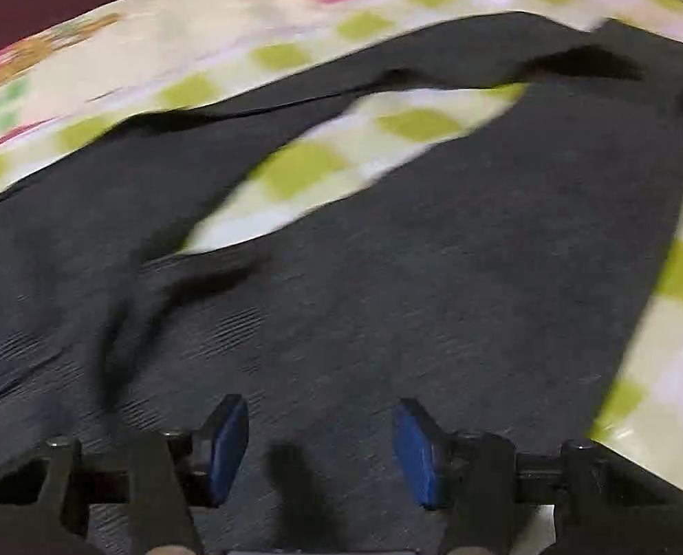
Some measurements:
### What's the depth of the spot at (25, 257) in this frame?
0.286 m

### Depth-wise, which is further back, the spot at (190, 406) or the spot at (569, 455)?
The spot at (190, 406)

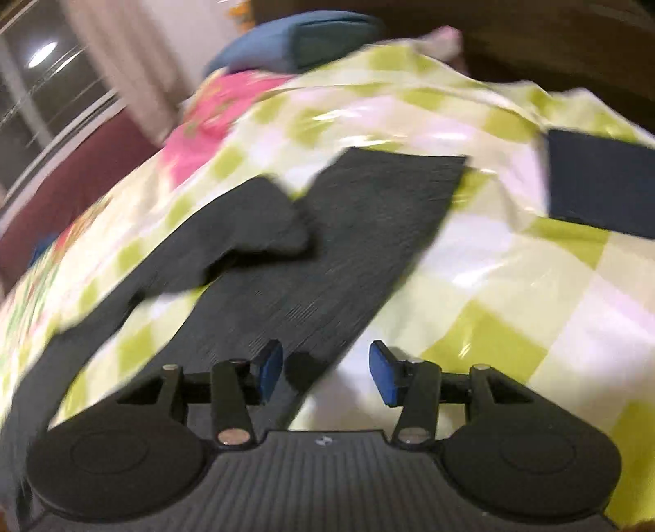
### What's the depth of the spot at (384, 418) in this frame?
0.136 m

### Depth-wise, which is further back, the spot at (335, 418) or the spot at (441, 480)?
The spot at (335, 418)

